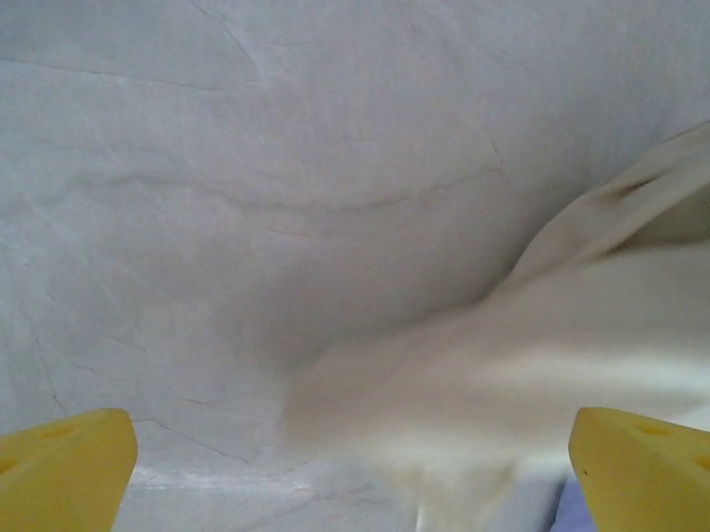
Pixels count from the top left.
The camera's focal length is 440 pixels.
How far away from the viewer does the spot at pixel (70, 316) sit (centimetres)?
Roughly 19.4cm
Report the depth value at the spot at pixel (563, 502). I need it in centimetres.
Roughly 36.7cm
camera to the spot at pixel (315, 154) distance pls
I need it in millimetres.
Roughly 234mm
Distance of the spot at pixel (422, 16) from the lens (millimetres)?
Roughly 250mm
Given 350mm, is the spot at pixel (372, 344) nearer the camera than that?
Yes
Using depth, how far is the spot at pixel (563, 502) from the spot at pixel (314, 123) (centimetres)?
Roughly 36.8cm
